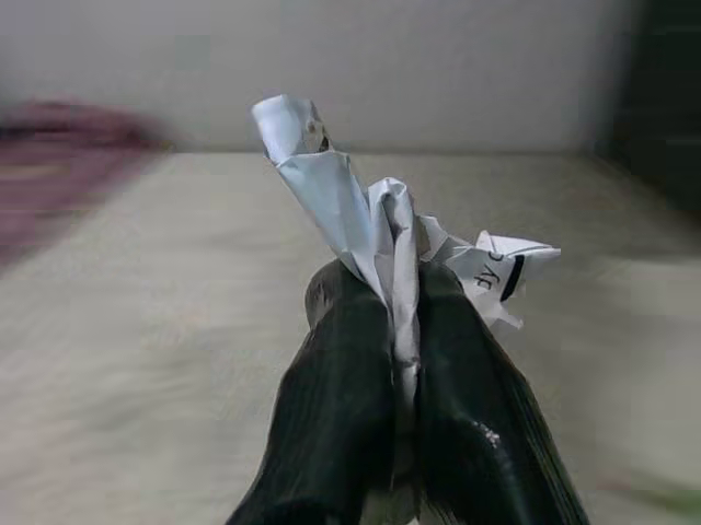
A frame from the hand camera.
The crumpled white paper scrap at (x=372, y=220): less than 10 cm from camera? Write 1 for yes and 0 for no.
1
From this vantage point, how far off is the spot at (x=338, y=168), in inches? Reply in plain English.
Measured from the camera, the spot at (x=338, y=168) is 3 in away.
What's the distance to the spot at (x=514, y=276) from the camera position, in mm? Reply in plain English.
Relative to the camera, the spot at (x=514, y=276) sits at a depth of 99 mm.
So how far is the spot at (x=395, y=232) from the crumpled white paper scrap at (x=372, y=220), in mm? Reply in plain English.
Between the spot at (x=395, y=232) and the crumpled white paper scrap at (x=372, y=220), the distance is 5 mm.
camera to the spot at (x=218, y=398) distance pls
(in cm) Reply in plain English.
The spot at (x=218, y=398) lies at roughly 54 cm from the camera.
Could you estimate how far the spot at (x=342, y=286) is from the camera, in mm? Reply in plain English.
The z-distance from the camera to the spot at (x=342, y=286) is 76 mm.
